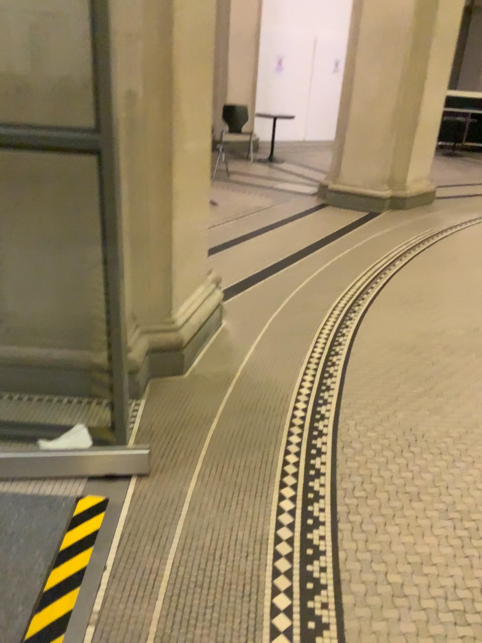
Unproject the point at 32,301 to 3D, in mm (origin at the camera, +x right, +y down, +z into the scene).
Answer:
(-898, -57, 2307)

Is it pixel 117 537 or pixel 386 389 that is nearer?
pixel 117 537

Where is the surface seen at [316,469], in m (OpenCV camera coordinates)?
(0.29, 0.59, 2.04)

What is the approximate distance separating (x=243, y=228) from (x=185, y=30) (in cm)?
278

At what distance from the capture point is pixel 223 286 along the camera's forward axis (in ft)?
12.1

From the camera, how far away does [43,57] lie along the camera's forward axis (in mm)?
1909

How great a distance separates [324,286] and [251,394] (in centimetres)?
156

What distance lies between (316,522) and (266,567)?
0.26 metres

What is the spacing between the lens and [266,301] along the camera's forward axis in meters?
3.50

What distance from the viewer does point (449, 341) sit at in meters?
3.09

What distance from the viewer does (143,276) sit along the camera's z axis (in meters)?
2.44

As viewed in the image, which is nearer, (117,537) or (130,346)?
(117,537)

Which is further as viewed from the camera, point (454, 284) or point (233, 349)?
point (454, 284)

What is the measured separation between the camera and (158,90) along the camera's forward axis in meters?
2.19

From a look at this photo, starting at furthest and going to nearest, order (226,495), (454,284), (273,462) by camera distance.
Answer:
(454,284) → (273,462) → (226,495)

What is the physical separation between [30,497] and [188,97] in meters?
1.74

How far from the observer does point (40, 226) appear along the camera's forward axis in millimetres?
2178

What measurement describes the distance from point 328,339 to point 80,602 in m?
1.96

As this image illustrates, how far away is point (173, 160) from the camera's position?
2383 mm

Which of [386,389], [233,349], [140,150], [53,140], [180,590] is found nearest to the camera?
[180,590]

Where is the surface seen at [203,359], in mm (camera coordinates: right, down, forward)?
(-190, 231, 2754)

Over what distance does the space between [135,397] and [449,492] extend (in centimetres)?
124

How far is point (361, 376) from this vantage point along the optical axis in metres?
2.68
